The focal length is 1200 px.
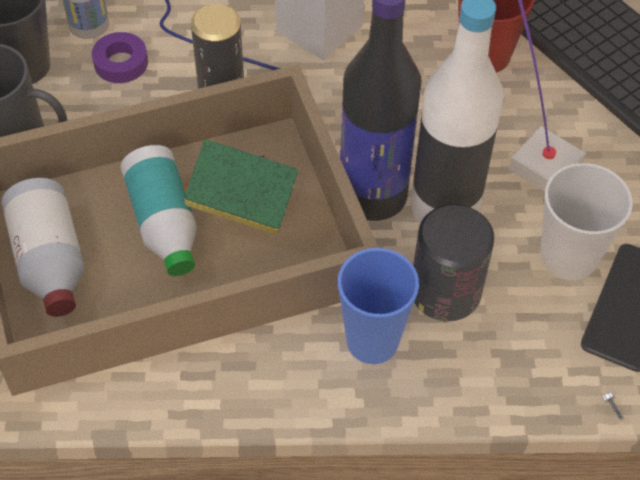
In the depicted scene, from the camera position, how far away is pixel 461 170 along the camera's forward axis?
1.20 m

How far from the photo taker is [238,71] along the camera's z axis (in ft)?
4.34

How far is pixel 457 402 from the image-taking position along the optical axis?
117.8cm

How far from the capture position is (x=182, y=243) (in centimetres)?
122.1

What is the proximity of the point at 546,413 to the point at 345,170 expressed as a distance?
0.32m

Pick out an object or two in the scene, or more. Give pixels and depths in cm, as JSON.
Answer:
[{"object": "bottle", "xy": [44, 242], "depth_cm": 119.5}]

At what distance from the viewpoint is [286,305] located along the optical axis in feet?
3.96

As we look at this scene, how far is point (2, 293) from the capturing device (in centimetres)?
123.2

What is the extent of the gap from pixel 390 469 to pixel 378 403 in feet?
2.93

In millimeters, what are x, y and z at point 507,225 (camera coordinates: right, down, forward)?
(202, -16, 1295)

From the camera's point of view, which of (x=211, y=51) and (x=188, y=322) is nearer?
(x=188, y=322)

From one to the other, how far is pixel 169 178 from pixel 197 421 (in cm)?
25.6

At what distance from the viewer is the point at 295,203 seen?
1.30m

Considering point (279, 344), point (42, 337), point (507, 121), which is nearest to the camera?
point (42, 337)

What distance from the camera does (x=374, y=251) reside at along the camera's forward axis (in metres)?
1.14

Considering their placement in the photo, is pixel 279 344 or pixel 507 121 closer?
pixel 279 344

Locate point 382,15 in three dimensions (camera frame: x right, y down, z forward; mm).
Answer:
(56, -200, 1071)

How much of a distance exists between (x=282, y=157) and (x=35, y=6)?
33.4 centimetres
